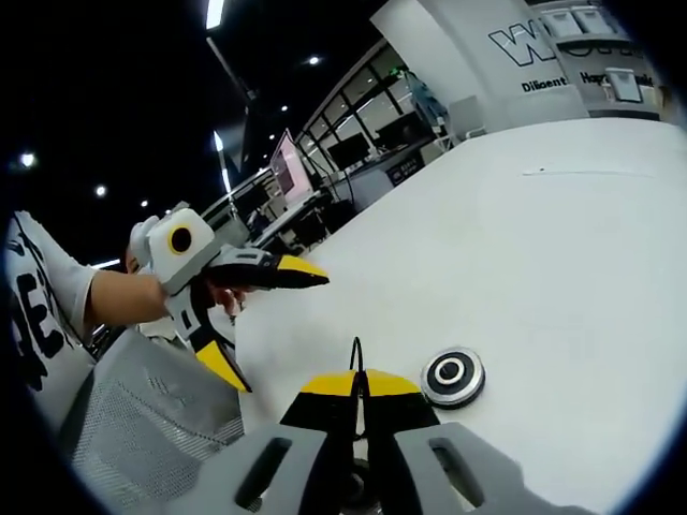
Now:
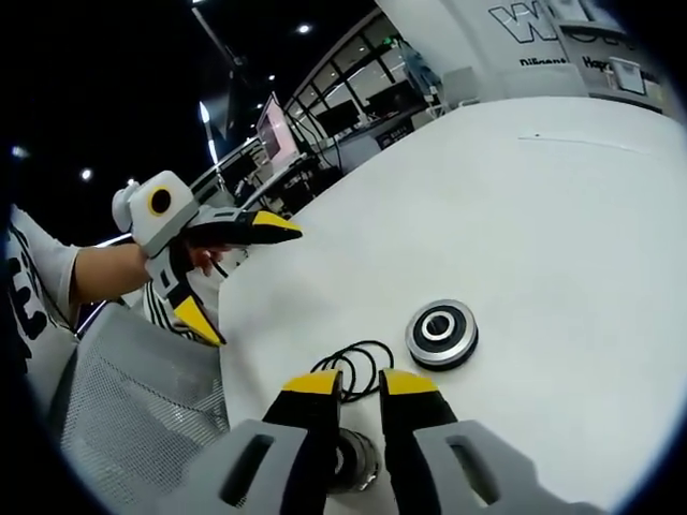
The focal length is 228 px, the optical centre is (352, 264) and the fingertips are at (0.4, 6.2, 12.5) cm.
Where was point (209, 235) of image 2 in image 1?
[232, 275]
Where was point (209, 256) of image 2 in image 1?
[232, 296]
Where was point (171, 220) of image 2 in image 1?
[192, 259]
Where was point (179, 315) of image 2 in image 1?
[202, 360]
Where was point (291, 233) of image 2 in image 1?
[318, 279]
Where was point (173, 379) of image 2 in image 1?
[190, 408]
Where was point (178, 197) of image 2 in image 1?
[199, 237]
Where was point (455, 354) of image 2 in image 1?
[465, 395]
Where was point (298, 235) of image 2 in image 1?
[325, 281]
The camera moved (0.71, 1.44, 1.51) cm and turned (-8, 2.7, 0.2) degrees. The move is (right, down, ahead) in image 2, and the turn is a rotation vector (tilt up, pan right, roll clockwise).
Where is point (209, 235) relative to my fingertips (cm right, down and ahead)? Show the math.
Same point in image 1: (232, 275)
Lens distortion: too large to triangulate
Estimated depth ≈ 20.3 cm
Right of the camera ≈ -14.9 cm
Down from the camera ≈ -3.0 cm
From the fingertips = (right, down, depth) - fingertips = (-14.9, -3.0, 20.3) - (0.4, 6.2, 12.5) = (-15.3, -9.2, 7.8) cm
If I closed now, would that point be between the fingertips? no
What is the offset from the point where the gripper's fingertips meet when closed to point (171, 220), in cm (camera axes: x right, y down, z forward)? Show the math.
Same point in image 1: (192, 259)
Lens distortion: too large to triangulate
Estimated depth ≈ 16.9 cm
Right of the camera ≈ -17.9 cm
Down from the camera ≈ -4.3 cm
From the fingertips = (right, down, depth) - fingertips = (-17.9, -4.3, 16.9) - (0.4, 6.2, 12.5) = (-18.3, -10.5, 4.4) cm
If I closed now, would that point be between the fingertips? no
